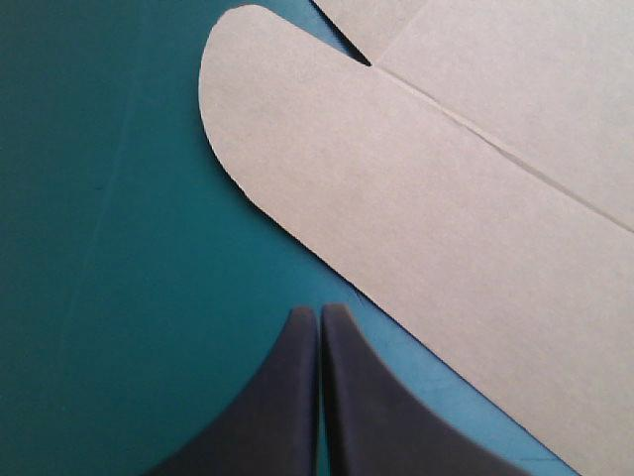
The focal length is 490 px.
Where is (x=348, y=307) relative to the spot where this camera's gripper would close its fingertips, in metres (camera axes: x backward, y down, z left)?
(-0.100, 0.011, -0.014)

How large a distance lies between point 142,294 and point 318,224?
0.091 metres

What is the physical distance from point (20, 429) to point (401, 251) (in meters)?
0.190

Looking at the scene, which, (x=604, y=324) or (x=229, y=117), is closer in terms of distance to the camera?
(x=604, y=324)

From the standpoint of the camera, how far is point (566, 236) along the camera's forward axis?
217 mm

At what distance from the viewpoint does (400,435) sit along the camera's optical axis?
6.6cm

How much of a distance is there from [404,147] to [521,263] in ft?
0.253

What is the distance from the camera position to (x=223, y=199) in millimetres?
250

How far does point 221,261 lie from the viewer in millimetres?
237

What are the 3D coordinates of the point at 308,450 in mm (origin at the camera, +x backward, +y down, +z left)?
(-64, 31, 1)

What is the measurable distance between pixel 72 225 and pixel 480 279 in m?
0.204

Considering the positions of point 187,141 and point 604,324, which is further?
point 187,141

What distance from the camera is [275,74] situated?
27.3 cm

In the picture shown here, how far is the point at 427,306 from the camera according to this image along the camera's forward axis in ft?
0.705

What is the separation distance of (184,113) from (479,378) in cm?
19.9

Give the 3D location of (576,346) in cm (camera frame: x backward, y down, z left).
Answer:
(-20.1, 5.4, -10.6)

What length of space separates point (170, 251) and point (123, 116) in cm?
9.0

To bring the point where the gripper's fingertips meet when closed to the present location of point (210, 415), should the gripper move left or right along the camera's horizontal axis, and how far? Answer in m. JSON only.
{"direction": "left", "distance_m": 0.046}

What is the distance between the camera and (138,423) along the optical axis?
215 millimetres

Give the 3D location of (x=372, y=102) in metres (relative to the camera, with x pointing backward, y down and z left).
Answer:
(-0.258, -0.058, -0.031)

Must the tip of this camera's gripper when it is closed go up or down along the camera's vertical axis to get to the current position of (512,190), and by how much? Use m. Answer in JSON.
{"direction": "up", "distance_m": 0.042}

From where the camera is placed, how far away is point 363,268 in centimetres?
22.5

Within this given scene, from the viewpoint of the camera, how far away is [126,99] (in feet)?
0.930

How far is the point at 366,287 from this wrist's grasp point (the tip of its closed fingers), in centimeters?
10.4
